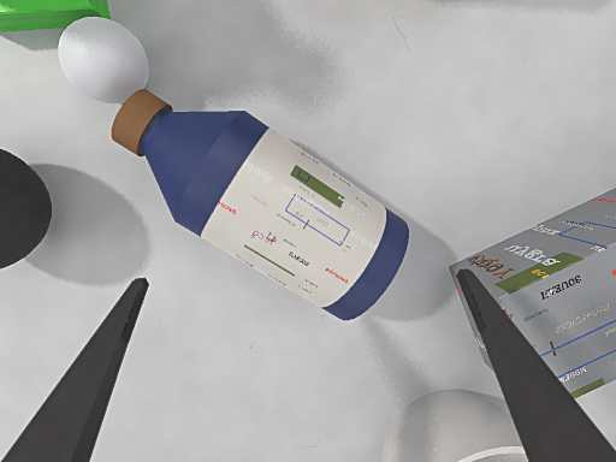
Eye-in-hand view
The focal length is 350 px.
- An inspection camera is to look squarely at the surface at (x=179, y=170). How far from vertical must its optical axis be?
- 37°
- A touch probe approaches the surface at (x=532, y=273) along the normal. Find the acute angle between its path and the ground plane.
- 1°
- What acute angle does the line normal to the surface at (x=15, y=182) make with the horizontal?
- 13°
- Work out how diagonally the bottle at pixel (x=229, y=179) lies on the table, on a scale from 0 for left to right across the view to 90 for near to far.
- 34°
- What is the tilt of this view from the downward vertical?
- 13°
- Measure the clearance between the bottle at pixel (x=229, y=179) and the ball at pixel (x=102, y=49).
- 0.8 centimetres
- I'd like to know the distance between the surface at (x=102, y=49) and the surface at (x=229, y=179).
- 8.7 centimetres
